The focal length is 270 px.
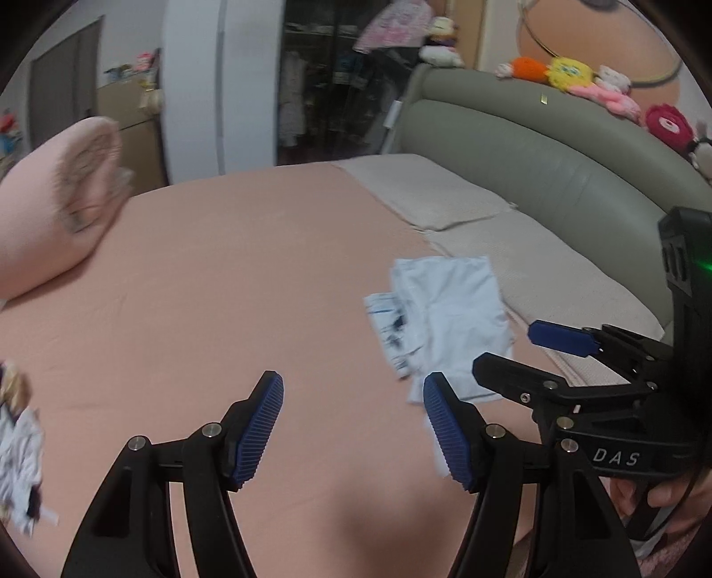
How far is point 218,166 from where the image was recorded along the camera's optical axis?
1.59 meters

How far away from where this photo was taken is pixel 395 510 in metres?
0.25

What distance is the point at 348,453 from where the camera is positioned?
0.30 metres

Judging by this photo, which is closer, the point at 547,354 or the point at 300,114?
the point at 547,354

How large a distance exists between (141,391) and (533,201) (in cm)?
109.4

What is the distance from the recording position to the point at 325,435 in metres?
0.32

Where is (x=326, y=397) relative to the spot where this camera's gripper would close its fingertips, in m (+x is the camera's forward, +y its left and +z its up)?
(0.226, 0.037, -0.095)

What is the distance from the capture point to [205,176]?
1.59 m

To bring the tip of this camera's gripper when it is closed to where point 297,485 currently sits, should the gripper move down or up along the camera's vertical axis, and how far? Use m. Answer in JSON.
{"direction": "down", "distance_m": 0.179}

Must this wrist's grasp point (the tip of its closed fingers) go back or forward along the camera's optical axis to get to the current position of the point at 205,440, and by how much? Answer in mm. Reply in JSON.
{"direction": "back", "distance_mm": 57}

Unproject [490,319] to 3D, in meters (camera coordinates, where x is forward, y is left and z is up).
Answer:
(0.413, -0.224, -0.030)

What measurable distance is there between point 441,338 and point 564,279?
42.9 centimetres

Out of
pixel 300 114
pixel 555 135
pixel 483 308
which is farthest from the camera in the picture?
pixel 300 114

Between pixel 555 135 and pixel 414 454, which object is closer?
pixel 414 454

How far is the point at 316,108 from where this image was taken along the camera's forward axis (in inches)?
65.48

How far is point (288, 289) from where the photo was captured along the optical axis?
0.51 metres

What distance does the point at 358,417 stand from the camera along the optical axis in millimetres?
338

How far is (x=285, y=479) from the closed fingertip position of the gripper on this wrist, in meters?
0.23

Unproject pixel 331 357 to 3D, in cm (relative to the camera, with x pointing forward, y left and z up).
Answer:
(40.5, 3.4, -8.4)

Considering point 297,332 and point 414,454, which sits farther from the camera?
point 297,332

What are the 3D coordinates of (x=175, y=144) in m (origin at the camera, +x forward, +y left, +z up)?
(1.335, 1.204, 1.060)

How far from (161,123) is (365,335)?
193.4 cm

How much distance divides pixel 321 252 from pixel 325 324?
217 mm

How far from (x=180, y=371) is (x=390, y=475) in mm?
334

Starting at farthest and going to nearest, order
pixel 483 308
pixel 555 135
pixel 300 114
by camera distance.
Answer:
pixel 300 114 > pixel 555 135 > pixel 483 308

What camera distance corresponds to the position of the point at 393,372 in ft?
1.29

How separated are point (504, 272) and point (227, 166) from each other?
1.86 m
